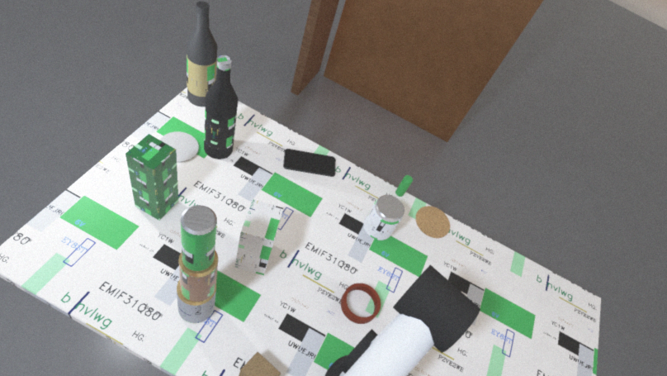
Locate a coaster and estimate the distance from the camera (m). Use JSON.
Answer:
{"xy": [182, 145], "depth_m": 1.206}

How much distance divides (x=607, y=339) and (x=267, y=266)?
1860 mm

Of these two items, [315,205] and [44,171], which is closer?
[315,205]

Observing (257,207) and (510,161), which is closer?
(257,207)

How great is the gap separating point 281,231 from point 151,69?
164.0cm

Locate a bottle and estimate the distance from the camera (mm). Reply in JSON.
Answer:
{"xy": [201, 57], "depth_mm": 1165}

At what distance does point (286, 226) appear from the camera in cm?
114.4

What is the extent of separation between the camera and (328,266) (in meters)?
1.107

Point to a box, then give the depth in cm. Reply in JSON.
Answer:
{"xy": [153, 176], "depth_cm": 93.2}

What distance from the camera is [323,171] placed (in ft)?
4.155

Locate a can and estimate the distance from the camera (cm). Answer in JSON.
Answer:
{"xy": [198, 237], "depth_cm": 68.1}

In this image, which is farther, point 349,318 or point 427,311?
point 349,318

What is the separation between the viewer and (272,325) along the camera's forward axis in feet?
3.243

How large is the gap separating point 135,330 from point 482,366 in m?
0.777

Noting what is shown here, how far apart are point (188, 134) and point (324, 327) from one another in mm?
629

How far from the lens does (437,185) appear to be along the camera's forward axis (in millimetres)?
2394

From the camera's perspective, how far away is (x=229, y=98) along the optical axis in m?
1.061

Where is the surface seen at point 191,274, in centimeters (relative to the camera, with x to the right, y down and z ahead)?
(-24.2, 14.8, 77.4)

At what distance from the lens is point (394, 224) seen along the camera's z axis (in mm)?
1123

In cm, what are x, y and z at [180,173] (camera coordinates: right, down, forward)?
(-38.9, -3.5, 115.7)

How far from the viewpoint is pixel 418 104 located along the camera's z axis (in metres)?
2.514
